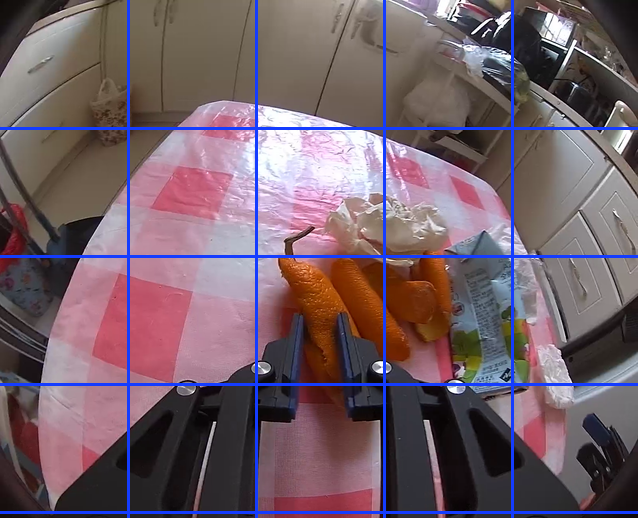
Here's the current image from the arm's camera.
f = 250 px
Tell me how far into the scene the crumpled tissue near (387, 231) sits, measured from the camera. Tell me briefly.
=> I'd estimate 153 millimetres.
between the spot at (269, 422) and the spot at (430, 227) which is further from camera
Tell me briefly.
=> My answer is the spot at (430, 227).
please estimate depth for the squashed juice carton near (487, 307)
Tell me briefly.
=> Roughly 141 millimetres.
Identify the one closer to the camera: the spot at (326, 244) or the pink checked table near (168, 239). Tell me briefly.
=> It's the pink checked table near (168, 239).
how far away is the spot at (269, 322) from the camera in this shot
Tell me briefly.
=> Close to 134 millimetres.
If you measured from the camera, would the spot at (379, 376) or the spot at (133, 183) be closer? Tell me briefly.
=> Going with the spot at (379, 376).
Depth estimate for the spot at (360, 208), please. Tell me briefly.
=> Depth: 159 millimetres.
